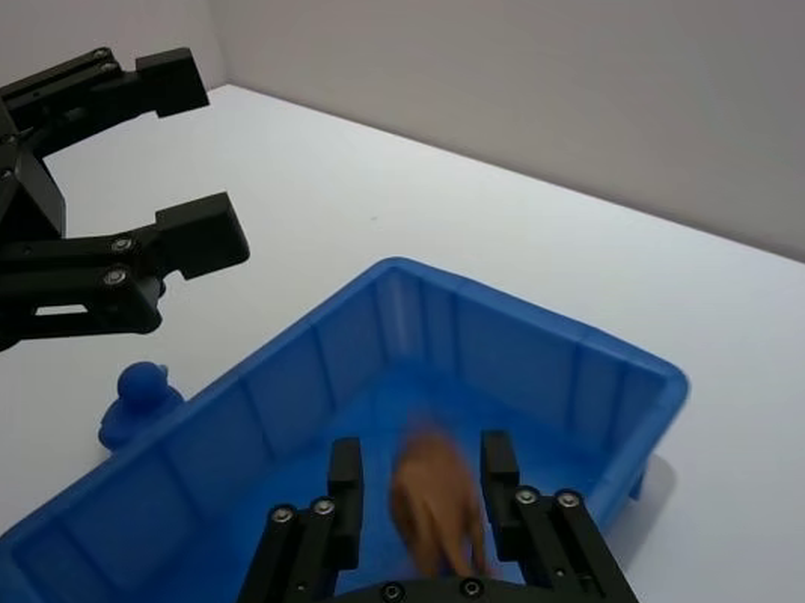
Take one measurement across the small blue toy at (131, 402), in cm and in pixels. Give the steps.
True size ≈ 4.7 cm
Edges: (99, 426), (167, 376)
Size in pixels = √((167 − 99)² + (426 − 376)²) = 84 px
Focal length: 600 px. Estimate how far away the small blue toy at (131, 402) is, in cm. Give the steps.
Depth = focal length × true size ÷ size in pixels = 600 × 4.7 ÷ 84 = 33.6 cm
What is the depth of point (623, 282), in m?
0.422
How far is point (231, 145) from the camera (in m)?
0.667
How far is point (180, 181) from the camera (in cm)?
61.7
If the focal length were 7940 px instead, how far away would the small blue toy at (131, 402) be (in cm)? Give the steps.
Depth = focal length × true size ÷ size in pixels = 7940 × 4.7 ÷ 84 = 444.3 cm
